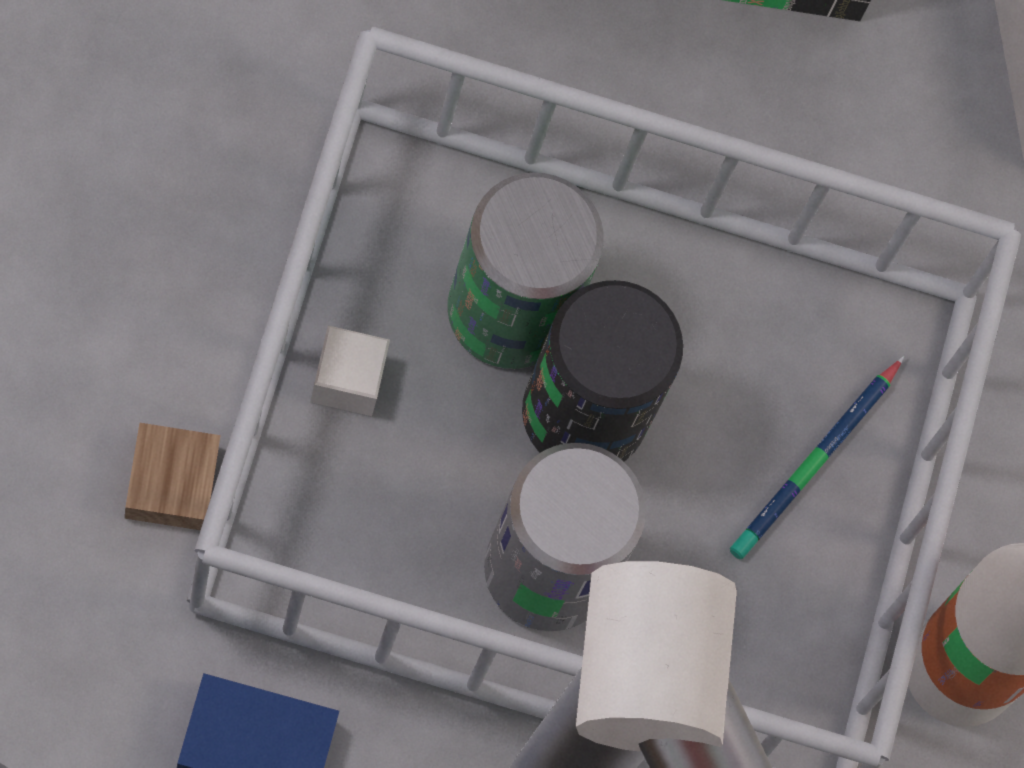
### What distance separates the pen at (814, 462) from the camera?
Looks like 2.00 metres.

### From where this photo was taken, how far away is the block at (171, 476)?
Approximately 1.95 metres.

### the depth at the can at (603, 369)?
Estimated at 1.88 metres.

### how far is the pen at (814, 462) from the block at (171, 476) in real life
About 0.33 metres.

